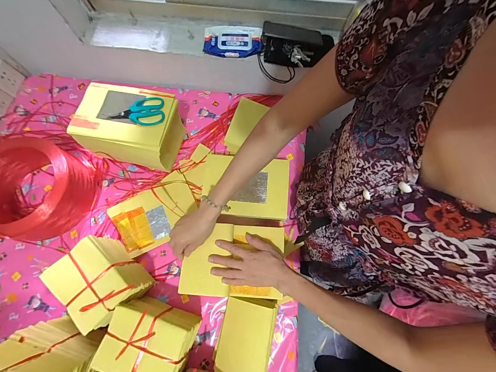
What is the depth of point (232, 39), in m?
0.65
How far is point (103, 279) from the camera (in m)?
0.48
